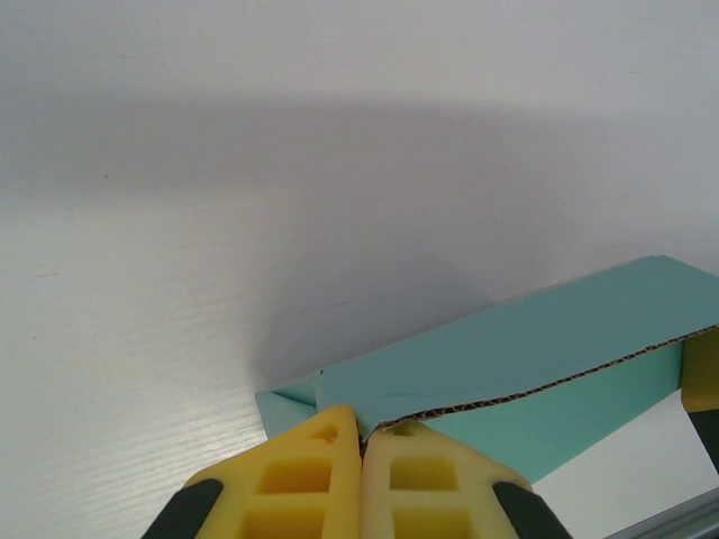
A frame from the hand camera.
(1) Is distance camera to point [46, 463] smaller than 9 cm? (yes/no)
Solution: No.
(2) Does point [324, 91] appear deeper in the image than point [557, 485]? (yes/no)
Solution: No.
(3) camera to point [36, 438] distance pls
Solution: Around 18.4 cm.
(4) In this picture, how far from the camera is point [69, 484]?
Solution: About 19.0 cm.
